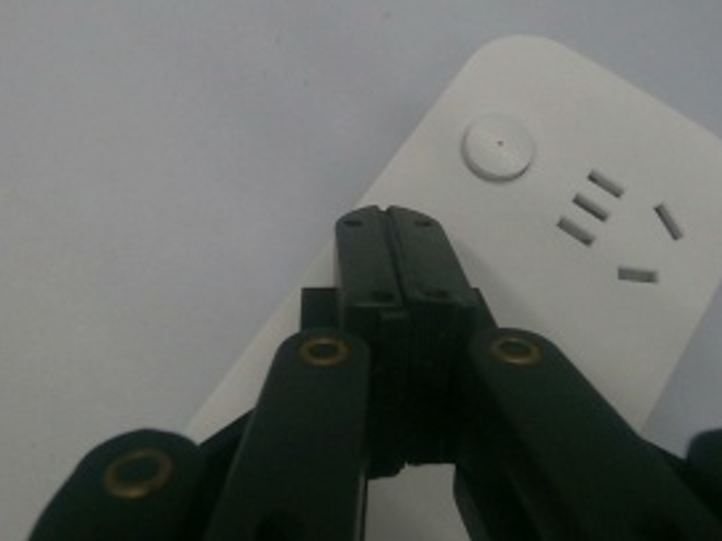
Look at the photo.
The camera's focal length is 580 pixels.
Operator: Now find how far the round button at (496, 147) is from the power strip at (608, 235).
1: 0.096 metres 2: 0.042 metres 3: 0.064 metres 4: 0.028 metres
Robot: 4
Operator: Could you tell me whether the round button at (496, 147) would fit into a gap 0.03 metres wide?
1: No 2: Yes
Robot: 2
